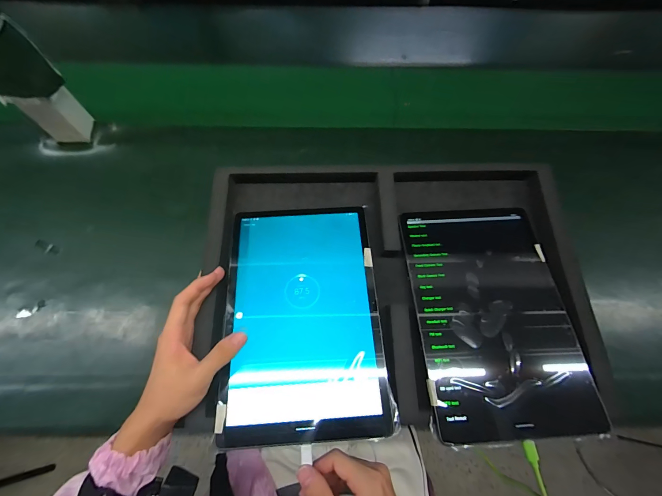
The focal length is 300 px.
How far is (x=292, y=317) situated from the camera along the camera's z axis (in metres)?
0.332

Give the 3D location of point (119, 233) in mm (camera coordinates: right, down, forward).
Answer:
(-272, -18, 393)

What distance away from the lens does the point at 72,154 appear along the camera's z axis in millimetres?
430

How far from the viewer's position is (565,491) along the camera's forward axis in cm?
88.8

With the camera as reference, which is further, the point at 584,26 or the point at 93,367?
the point at 584,26

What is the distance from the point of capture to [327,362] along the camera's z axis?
12.29 inches

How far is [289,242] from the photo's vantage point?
37.2cm

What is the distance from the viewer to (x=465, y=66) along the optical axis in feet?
1.695

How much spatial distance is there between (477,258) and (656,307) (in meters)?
0.235

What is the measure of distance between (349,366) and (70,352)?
31.2cm

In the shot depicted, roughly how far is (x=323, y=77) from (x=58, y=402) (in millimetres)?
557

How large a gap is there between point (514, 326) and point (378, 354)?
5.93 inches

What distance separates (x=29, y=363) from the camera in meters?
0.340

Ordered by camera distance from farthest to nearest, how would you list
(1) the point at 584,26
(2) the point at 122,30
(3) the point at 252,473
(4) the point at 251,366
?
(2) the point at 122,30
(1) the point at 584,26
(3) the point at 252,473
(4) the point at 251,366

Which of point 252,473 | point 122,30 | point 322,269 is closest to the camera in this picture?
point 322,269

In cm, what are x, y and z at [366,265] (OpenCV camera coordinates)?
(4.2, 2.1, 35.7)

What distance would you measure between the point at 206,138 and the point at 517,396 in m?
0.493

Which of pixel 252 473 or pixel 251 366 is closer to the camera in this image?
pixel 251 366

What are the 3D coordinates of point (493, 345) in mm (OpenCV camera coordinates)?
(171, 103, 320)

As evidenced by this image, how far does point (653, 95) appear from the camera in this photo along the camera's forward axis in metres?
0.497

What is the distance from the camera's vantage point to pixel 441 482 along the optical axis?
3.012ft

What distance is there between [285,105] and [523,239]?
414 mm
